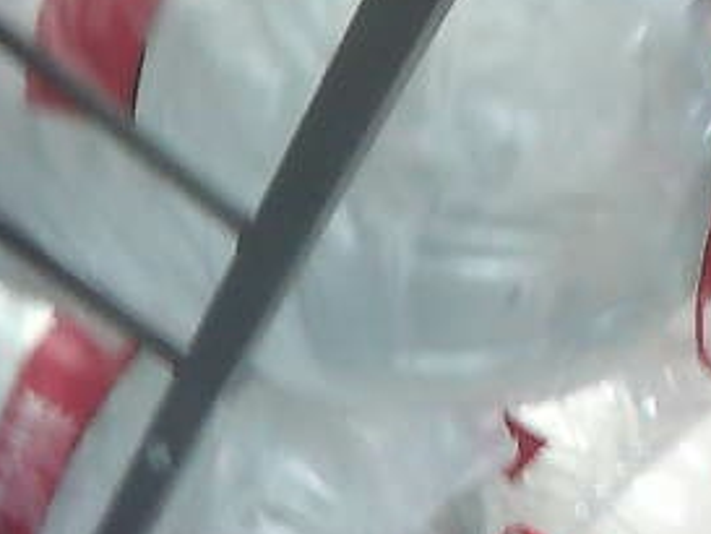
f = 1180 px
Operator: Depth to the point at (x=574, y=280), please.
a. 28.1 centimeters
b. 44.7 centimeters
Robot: b
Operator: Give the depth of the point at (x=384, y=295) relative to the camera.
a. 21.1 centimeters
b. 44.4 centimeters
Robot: b
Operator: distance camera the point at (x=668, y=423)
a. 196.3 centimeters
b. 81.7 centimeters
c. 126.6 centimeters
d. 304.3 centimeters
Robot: b
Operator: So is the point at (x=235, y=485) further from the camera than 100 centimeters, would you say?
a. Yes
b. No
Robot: b
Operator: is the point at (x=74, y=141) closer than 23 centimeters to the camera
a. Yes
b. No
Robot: b
